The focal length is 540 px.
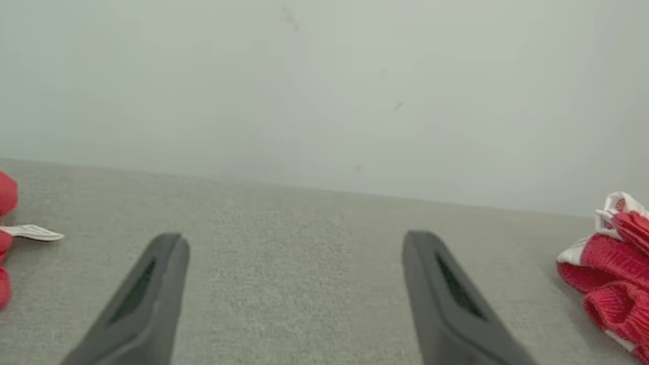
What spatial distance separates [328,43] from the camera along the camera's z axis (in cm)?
61.7

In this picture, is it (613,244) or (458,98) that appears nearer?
(613,244)

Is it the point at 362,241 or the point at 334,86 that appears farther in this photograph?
the point at 334,86

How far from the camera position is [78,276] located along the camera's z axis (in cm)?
25.3

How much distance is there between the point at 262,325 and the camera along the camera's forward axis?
249 millimetres

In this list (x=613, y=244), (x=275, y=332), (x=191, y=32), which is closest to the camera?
(x=275, y=332)

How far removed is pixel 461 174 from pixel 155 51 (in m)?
0.429

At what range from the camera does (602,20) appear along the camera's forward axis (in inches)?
27.03

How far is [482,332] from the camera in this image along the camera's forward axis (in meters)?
0.079

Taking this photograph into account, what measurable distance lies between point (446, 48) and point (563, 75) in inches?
6.74

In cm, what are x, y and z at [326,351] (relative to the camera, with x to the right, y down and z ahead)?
(0.0, 7.5, 24.4)

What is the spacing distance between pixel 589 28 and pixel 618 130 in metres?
0.170

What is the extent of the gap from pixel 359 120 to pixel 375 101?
0.099ft

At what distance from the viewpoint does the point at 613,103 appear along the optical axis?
75.4 centimetres

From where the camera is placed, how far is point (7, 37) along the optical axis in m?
0.530

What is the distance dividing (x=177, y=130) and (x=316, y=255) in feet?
1.201

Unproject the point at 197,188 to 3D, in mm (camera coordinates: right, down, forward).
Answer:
(-87, 5, 367)

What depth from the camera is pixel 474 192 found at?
30.46 inches

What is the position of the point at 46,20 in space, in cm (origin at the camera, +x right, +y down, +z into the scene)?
(-28.5, -16.6, 53.1)

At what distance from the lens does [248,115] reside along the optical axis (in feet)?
2.089

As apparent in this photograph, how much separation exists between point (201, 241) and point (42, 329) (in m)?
0.101

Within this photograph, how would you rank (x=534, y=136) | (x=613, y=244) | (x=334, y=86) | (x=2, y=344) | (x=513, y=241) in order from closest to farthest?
1. (x=2, y=344)
2. (x=613, y=244)
3. (x=513, y=241)
4. (x=334, y=86)
5. (x=534, y=136)

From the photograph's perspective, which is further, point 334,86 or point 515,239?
point 334,86
